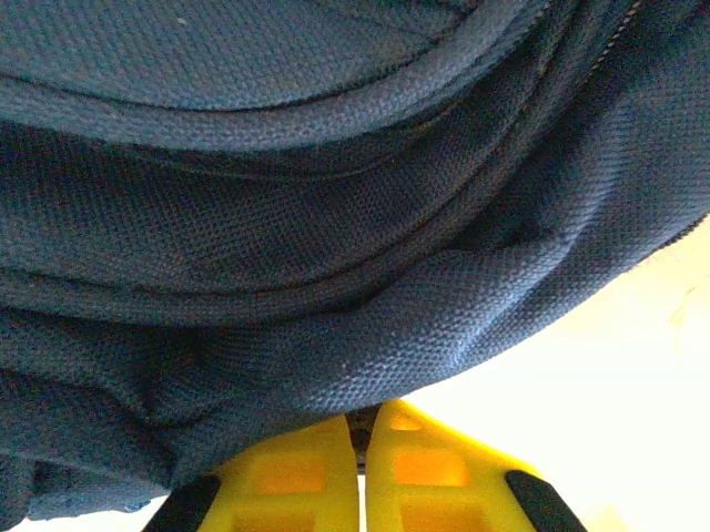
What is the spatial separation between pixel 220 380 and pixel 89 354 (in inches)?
0.71

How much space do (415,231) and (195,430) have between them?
0.148 ft

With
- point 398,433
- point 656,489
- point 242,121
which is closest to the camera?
point 242,121

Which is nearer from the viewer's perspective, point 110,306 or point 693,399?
point 110,306

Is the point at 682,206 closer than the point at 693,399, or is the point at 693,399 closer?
the point at 682,206

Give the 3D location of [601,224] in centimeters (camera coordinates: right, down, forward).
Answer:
(3.7, -0.6, 6.6)

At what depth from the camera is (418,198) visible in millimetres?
70

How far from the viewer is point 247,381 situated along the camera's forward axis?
65 mm

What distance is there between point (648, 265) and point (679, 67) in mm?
83

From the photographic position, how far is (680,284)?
0.130m

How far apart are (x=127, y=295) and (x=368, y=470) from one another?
0.043 m

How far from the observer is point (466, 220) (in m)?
0.070

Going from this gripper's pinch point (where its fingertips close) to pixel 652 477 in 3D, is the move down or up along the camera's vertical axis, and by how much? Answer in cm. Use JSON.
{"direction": "down", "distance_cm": 2.8}

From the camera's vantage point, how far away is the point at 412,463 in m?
0.071

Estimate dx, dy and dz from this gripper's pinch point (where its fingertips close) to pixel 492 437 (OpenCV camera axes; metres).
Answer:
(0.037, 0.014, 0.030)

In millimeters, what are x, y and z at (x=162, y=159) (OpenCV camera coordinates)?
(-28, -15, 63)

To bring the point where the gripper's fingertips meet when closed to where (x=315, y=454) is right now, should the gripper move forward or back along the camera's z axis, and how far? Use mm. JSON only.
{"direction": "back", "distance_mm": 23}

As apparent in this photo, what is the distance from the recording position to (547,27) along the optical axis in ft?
0.220

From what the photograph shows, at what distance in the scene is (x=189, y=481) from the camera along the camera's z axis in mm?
63

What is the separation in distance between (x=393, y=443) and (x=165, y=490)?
3.5 centimetres

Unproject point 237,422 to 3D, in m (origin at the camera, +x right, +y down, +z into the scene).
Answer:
(-0.017, 0.023, 0.063)

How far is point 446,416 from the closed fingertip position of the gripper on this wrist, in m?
0.038

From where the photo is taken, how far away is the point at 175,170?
65mm

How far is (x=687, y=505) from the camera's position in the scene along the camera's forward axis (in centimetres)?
12.9

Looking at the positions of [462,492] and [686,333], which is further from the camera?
[686,333]

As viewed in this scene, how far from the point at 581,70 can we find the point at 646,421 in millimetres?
110

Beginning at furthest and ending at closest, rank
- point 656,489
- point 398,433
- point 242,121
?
point 656,489 → point 398,433 → point 242,121
